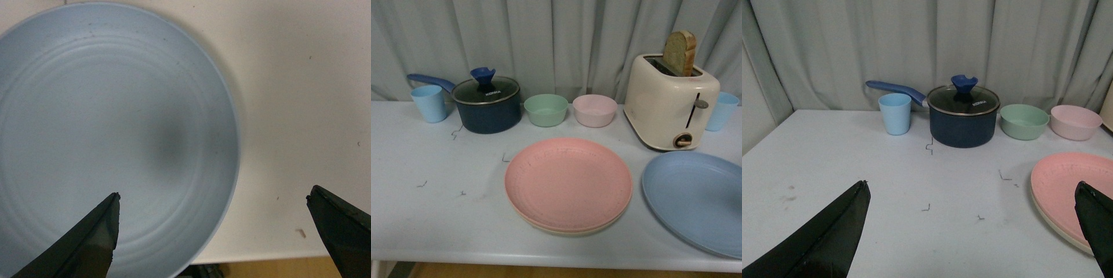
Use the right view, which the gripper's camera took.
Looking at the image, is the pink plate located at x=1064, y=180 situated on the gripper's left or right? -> right
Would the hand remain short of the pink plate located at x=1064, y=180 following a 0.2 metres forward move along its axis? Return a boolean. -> True
